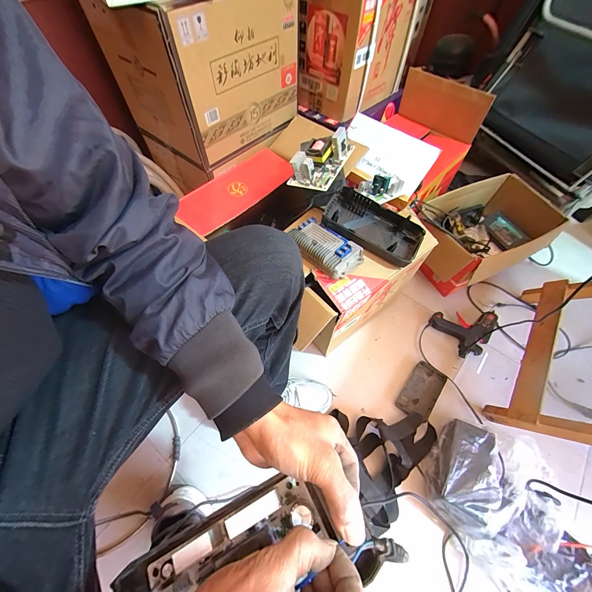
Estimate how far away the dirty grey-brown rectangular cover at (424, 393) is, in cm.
74.4
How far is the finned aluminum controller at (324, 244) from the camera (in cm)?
58.9
